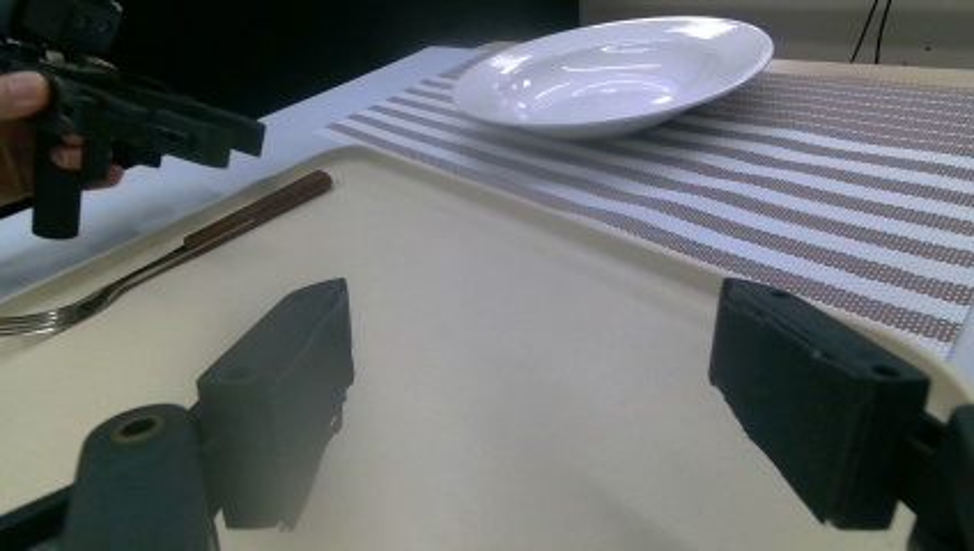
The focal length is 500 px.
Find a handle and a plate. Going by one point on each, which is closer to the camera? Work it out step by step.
Handle: pixel (308, 187), depth: about 33.2 cm
Plate: pixel (596, 81), depth: about 39.1 cm
Comparison: 33.2 < 39.1
Closer to the camera: handle
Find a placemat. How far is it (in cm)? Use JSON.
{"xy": [800, 184], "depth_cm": 24.4}
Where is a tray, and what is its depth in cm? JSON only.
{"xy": [543, 435], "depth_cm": 16.1}
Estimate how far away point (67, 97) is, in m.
0.25
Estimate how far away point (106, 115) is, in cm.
26.0
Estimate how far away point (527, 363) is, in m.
0.18
